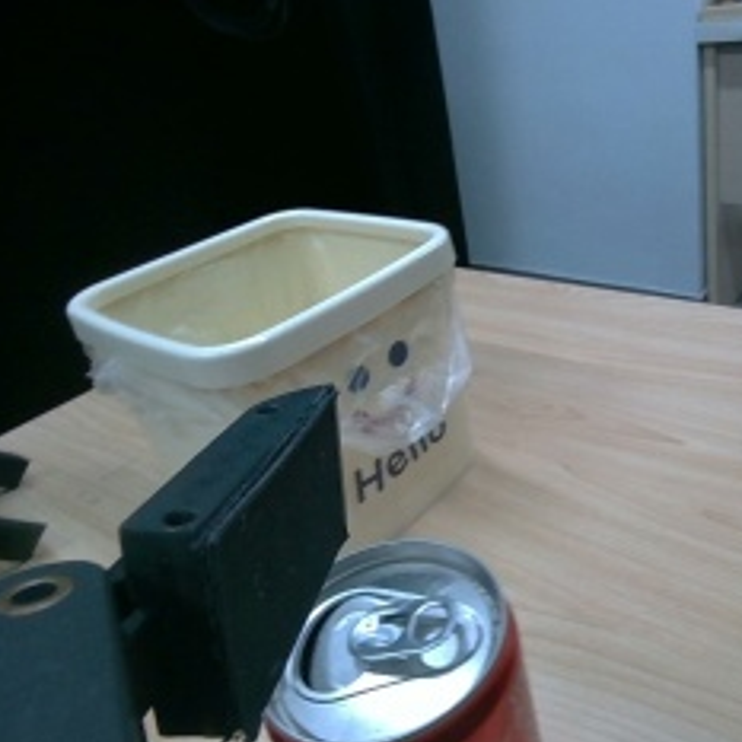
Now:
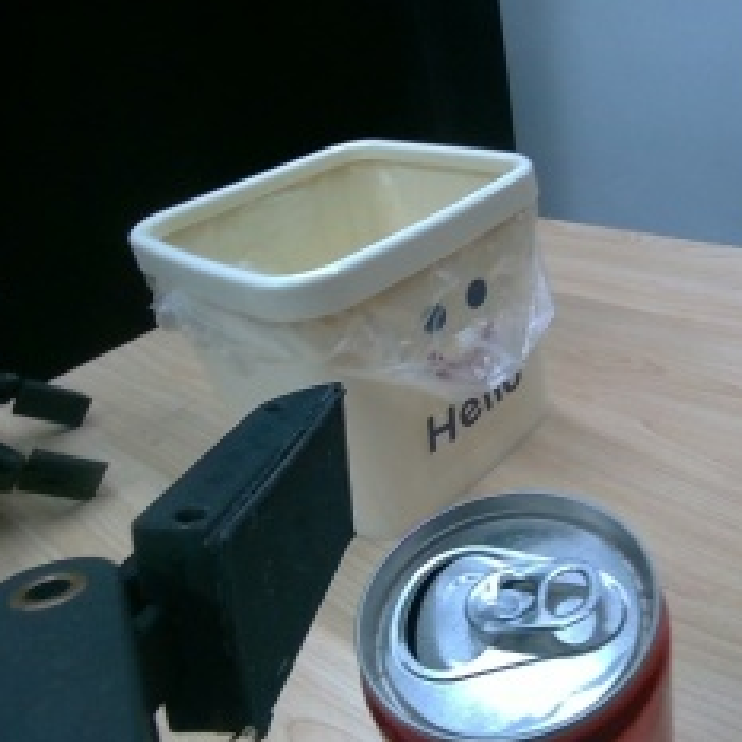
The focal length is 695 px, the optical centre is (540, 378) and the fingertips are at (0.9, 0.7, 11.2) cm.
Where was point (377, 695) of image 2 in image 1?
[271, 717]
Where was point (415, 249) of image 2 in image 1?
[337, 318]
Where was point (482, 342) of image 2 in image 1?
[404, 399]
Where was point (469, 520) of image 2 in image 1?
[364, 565]
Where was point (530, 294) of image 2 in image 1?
[449, 353]
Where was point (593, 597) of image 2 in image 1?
[451, 626]
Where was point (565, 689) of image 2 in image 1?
[424, 703]
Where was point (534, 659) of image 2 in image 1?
[401, 680]
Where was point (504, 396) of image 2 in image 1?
[429, 447]
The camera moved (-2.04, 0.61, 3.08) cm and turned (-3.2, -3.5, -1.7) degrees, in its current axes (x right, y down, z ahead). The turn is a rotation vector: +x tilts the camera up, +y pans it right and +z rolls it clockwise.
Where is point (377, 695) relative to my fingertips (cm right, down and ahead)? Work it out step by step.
In image 1: (271, 717)
Lens distortion: small
Without the rotation = (271, 717) rotated by (3.2, 3.5, 1.7) degrees = (316, 657)
Disparity in x = 316 - 377 = -61 px
Pixels from centre = 316 - 540 = -224 px
Depth = (focal length * move right - pixels from centre * move ahead) / disparity = (695 * (-2.04) - (-224) * 3.08) / (-61) = (-1417.8 - (-689.92)) / (-61) = -727.88 / (-61) = 11.9 cm
Right of the camera = (x - centre x) * depth / focal length = (377 - 540) * 11.9 / 695 = -2.8 cm
Down from the camera = (y - centre y) * depth / focal length = (695 - 378) * 11.9 / 695 = 5.4 cm
Offset = (right, down, depth) - fingertips = (-2.8, 5.4, 11.9) - (0.9, 0.7, 11.2) = (-3.7, 4.7, 0.7) cm
Between the fingers? no
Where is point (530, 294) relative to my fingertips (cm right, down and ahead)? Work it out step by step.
In image 1: (449, 353)
Lens distortion: small
Without the rotation = (449, 353) rotated by (3.2, 3.5, 1.7) degrees = (493, 312)
Disparity in x = 493 - 530 = -37 px
Pixels from centre = 493 - 540 = -47 px
Depth = (focal length * move right - pixels from centre * move ahead) / disparity = (695 * (-2.04) - (-47) * 3.08) / (-37) = (-1417.8 - (-144.76)) / (-37) = -1273.04 / (-37) = 34.4 cm
Right of the camera = (x - centre x) * depth / focal length = (530 - 540) * 34.4 / 695 = -0.5 cm
Down from the camera = (y - centre y) * depth / focal length = (294 - 378) * 34.4 / 695 = -4.2 cm
Offset = (right, down, depth) - fingertips = (-0.5, -4.2, 34.4) - (0.9, 0.7, 11.2) = (-1.4, -4.9, 23.2) cm
Between the fingers? no
